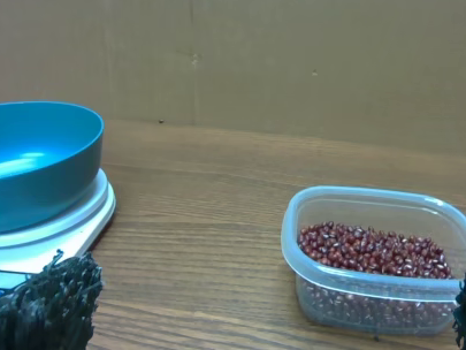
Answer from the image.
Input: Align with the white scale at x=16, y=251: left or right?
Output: Left.
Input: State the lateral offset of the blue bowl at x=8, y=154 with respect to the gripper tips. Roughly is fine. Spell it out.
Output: Left: thirty centimetres.
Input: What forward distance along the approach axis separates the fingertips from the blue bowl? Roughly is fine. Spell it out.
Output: Twenty-eight centimetres.
